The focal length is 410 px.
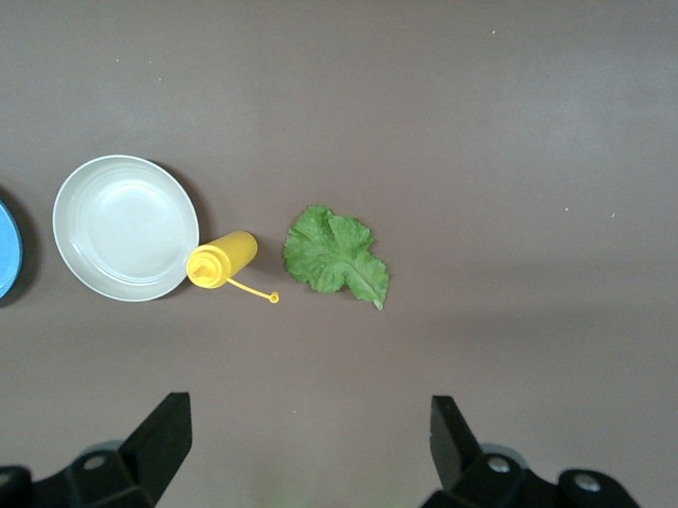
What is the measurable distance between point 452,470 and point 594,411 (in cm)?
62.9

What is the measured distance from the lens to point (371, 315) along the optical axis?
1.938 ft

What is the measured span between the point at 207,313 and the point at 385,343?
0.262 meters

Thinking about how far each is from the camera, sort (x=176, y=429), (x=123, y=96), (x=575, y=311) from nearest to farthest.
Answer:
(x=176, y=429)
(x=123, y=96)
(x=575, y=311)

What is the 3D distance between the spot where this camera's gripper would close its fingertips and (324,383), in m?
0.468

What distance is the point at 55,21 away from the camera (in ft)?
1.705

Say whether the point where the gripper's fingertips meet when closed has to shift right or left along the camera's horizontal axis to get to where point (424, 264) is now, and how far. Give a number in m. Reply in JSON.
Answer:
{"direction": "right", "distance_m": 0.126}

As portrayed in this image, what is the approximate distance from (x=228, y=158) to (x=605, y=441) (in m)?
0.700

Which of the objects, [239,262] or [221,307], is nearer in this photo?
[239,262]

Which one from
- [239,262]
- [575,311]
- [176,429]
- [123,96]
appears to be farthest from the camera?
[575,311]

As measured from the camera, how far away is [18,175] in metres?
0.559

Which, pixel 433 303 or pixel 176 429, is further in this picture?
pixel 433 303

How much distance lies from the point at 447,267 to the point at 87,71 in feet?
1.795

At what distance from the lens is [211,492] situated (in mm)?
654

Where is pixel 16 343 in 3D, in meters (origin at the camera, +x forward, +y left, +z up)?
(0.608, 0.488, -0.131)

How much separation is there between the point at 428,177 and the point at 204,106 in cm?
31.0

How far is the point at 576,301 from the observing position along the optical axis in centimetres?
58.0

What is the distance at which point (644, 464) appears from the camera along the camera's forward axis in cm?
62.9

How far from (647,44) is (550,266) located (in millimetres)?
301

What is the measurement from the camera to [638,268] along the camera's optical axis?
569mm

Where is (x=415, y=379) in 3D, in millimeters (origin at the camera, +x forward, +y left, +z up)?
(608, -110, -184)

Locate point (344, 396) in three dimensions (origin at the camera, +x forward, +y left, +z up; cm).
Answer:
(61.6, -0.5, -21.1)

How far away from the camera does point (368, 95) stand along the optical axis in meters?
0.531

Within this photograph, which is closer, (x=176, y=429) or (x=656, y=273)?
(x=176, y=429)

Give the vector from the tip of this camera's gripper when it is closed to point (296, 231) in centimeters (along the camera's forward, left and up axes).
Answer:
(39.9, 5.2, 9.3)

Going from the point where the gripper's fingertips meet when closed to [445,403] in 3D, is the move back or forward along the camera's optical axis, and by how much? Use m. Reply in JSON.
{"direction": "back", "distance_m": 0.025}

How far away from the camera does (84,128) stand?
0.546 m
